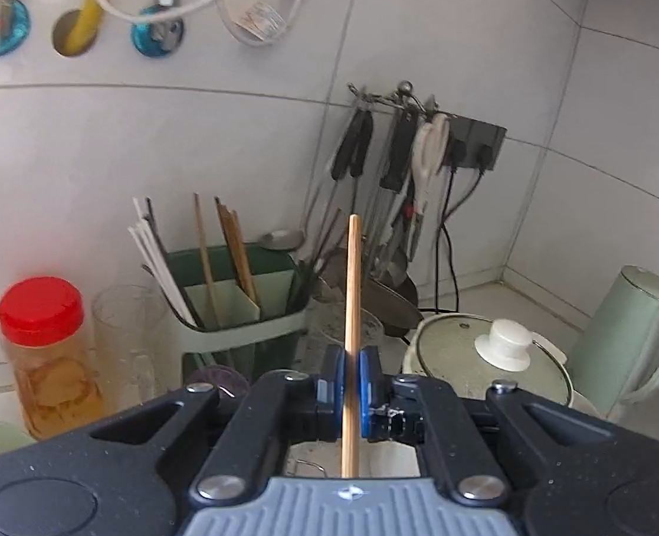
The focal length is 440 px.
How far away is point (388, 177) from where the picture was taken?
499mm

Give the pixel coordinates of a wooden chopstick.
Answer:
[352,296]

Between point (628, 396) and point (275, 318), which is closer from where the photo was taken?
point (275, 318)

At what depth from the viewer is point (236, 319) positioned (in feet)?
1.573

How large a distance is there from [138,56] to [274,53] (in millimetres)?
155

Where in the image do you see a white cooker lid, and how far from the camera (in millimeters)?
(489, 355), 389 millimeters

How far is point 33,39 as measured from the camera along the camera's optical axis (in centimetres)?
29.4

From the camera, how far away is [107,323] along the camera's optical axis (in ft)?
1.260

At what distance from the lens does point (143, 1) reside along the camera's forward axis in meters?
0.334

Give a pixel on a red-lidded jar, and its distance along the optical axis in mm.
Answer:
(44, 355), 345 mm

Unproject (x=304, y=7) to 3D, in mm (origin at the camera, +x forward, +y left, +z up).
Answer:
(440, 32, 294)

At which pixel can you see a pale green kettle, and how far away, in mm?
(631, 337), 560 mm

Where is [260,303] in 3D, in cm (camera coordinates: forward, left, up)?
(50.9, 8.0, -4.1)

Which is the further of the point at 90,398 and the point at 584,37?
the point at 584,37

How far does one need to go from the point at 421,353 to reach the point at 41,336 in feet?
1.165

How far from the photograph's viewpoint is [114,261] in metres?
0.454

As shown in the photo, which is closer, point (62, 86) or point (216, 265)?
point (62, 86)

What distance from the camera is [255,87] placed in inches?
18.10

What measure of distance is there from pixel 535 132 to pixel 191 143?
0.736m

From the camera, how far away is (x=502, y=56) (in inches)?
26.64

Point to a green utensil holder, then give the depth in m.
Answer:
[264,310], 0.512 m

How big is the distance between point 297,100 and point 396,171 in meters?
0.145
